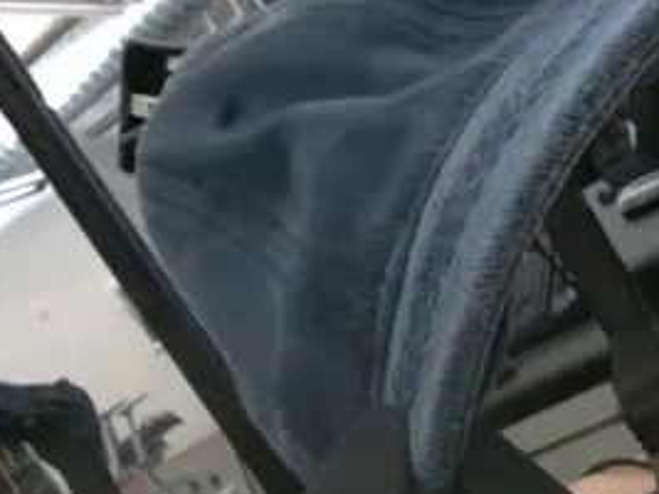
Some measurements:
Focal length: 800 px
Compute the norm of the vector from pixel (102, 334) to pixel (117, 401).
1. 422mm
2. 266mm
1

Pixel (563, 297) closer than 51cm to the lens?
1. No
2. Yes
1

